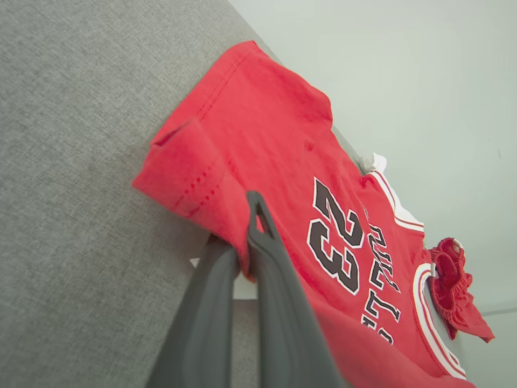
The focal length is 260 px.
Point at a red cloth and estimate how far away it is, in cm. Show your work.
Position in the image: (456, 309)
Endpoints: (438, 244), (469, 333)
Span in the image = √((469 − 438)² + (333 − 244)²) = 94 px
Physical span ≈ 14.0 cm
Depth = focal length × physical span / span in the image = 260 × 14.0 / 94 = 38.7 cm
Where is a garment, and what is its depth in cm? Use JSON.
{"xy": [246, 139], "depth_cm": 19.8}
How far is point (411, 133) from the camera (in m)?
0.618
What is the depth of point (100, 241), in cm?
11.1
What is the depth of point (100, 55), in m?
0.140
